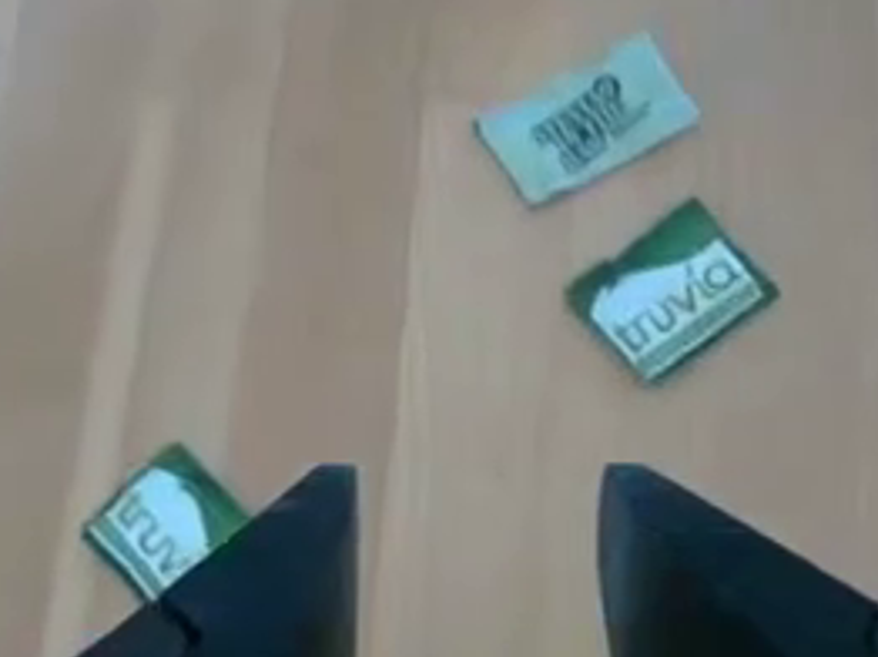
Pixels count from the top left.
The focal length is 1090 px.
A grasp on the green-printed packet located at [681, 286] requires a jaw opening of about 5 cm.
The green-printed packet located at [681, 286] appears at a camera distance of 32 cm.
